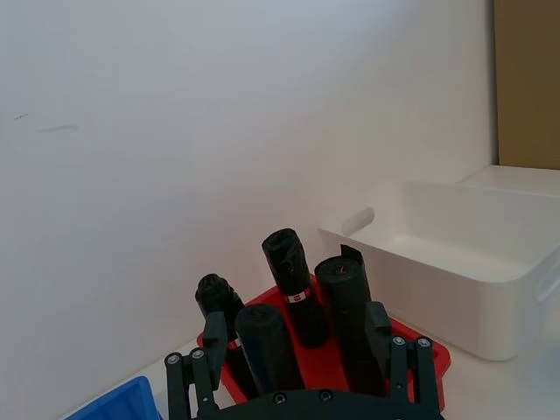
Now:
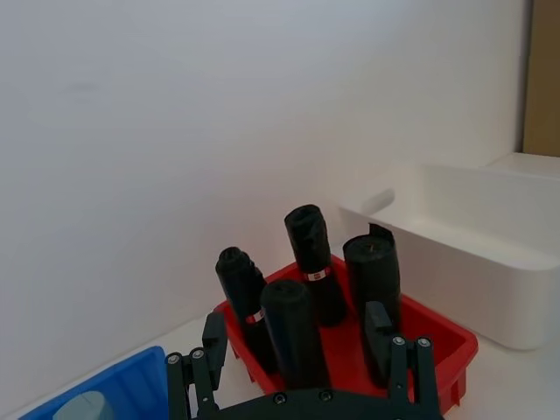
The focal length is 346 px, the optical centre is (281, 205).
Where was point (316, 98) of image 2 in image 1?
[291, 124]
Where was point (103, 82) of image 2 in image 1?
[83, 121]
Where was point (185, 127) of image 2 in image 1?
[165, 159]
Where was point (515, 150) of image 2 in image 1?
[492, 162]
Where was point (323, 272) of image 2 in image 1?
[303, 294]
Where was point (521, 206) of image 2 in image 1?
[492, 219]
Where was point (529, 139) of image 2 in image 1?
[503, 152]
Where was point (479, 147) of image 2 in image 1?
[455, 162]
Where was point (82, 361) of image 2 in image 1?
[69, 396]
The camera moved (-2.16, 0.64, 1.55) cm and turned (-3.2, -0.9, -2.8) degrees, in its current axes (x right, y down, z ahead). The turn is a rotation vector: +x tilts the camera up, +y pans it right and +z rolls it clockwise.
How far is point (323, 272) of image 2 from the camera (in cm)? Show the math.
Same point in image 1: (303, 294)
Lens distortion: small
Corrected for the turn = (303, 294) rotated by (3.2, 0.9, 2.8) degrees = (304, 275)
Parallax in x = 304 - 323 = -19 px
Pixels from centre = 304 - 281 = 23 px
Depth = (focal length * move right - pixels from centre * move ahead) / parallax = (346 * (-2.16) - 23 * 1.55) / (-19) = (-747.36 - 35.65) / (-19) = -783.01 / (-19) = 41.2 cm
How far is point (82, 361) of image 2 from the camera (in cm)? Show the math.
Same point in image 1: (69, 396)
Lens distortion: small
Corrected for the turn = (69, 396) rotated by (3.2, 0.9, 2.8) degrees = (74, 360)
Parallax in x = 74 - 82 = -8 px, too small to triangulate
Depth ≈ 46.1 cm
